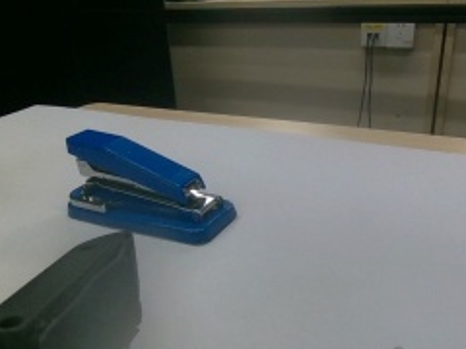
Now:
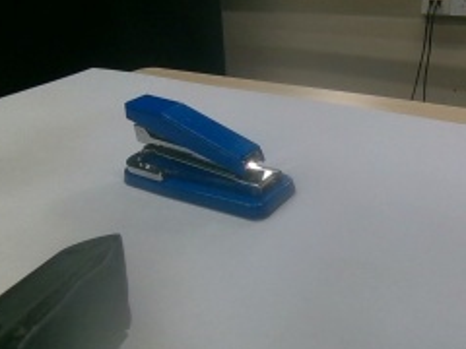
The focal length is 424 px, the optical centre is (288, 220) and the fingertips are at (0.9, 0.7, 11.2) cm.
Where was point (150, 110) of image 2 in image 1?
[92, 144]
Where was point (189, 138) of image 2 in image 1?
[131, 170]
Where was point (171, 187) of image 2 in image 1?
[115, 217]
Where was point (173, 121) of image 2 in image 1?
[115, 154]
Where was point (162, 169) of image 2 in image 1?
[105, 201]
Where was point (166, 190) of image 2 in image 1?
[110, 221]
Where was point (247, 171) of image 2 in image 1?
[189, 199]
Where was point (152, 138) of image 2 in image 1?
[95, 171]
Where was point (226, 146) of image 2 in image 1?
[167, 176]
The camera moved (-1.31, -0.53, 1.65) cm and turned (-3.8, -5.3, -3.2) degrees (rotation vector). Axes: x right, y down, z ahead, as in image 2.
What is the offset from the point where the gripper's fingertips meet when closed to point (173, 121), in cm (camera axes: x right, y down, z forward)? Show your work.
Same point in image 1: (115, 154)
Lens distortion: small, but there's too little parallax to triangulate reliably
Estimated depth ≈ 29.1 cm
Right of the camera = (x - centre x) * depth / focal length = (173 - 288) * 29.1 / 424 = -7.9 cm
Down from the camera = (y - centre y) * depth / focal length = (121 - 220) * 29.1 / 424 = -6.8 cm
From the fingertips = (right, down, depth) - fingertips = (-7.9, -6.8, 29.1) - (0.9, 0.7, 11.2) = (-8.8, -7.5, 17.9) cm
Would the fingertips close on that exact spot? no
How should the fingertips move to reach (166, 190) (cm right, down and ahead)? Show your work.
Same point in image 1: (110, 221)
Lens distortion: small
With the camera's turn undone = (110, 221) rotated by (3.8, 5.3, 3.2) degrees = (155, 185)
Parallax in x = 155 - 166 = -11 px
Pixels from centre = 155 - 288 = -133 px
Depth = (focal length * move right - pixels from centre * move ahead) / parallax = (424 * (-1.31) - (-133) * 1.65) / (-11) = (-555.44 - (-219.45)) / (-11) = -335.99 / (-11) = 30.5 cm
Right of the camera = (x - centre x) * depth / focal length = (166 - 288) * 30.5 / 424 = -8.8 cm
Down from the camera = (y - centre y) * depth / focal length = (190 - 220) * 30.5 / 424 = -2.2 cm
From the fingertips = (right, down, depth) - fingertips = (-8.8, -2.2, 30.5) - (0.9, 0.7, 11.2) = (-9.7, -2.9, 19.3) cm
Would the fingertips close on that exact spot? no
